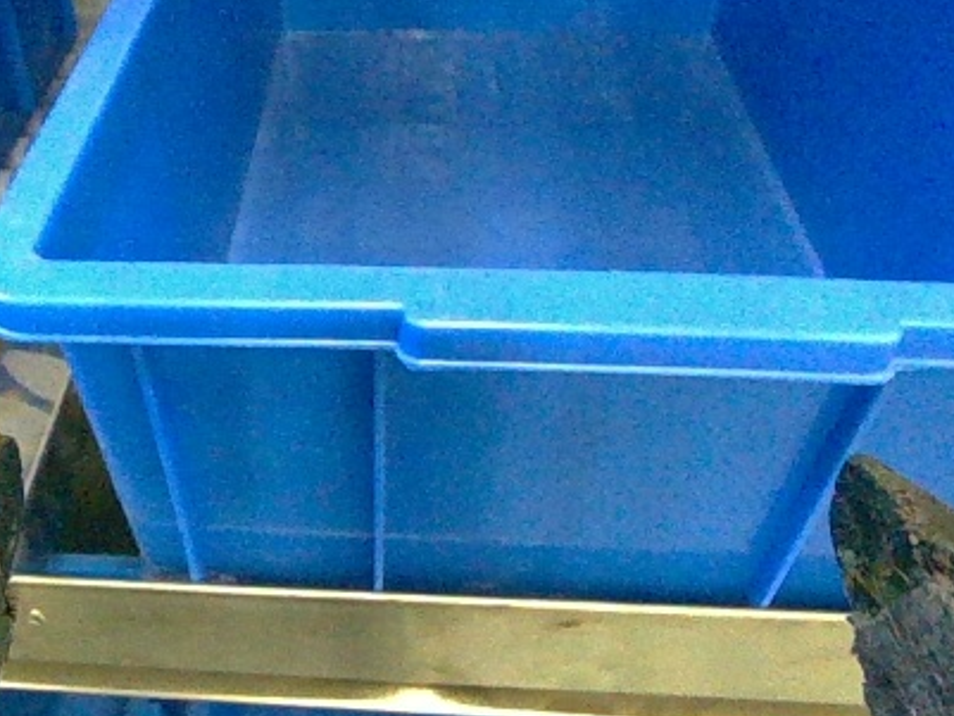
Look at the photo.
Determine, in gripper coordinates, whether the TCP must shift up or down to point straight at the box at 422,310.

down

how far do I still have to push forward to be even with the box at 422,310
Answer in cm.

11.2 cm

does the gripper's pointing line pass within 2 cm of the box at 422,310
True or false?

false

